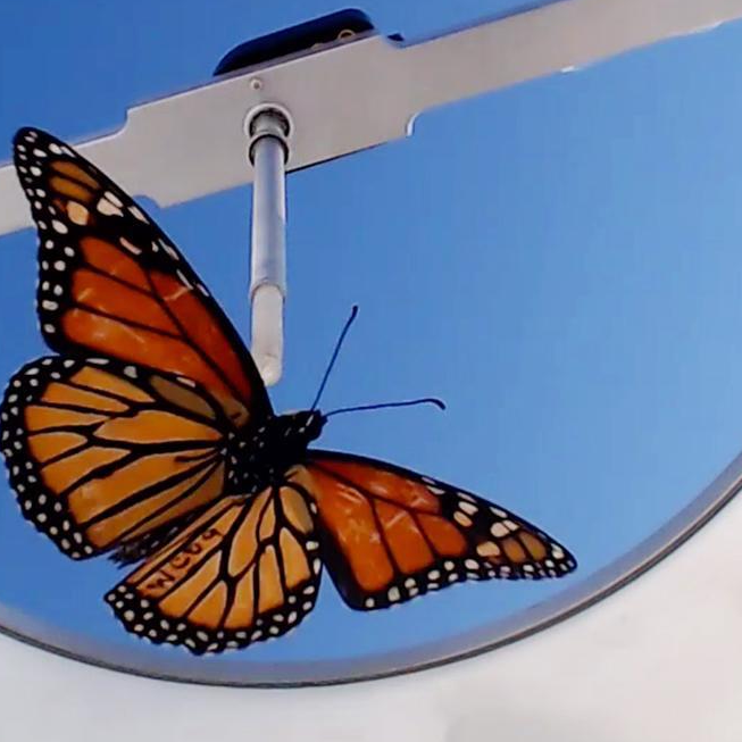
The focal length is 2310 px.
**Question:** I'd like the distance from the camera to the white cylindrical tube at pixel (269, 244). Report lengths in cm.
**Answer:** Roughly 31.1 cm.

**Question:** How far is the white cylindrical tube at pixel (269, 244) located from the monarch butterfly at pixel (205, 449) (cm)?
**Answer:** The distance is about 3.3 cm.

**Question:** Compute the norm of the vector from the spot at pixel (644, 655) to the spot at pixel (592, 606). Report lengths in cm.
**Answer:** Just about 1.1 cm.

